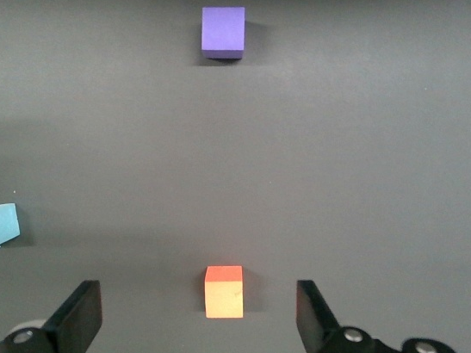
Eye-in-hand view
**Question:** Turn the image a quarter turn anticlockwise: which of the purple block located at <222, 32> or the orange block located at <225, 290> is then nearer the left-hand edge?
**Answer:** the purple block

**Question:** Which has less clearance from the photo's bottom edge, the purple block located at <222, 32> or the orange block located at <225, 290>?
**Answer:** the orange block

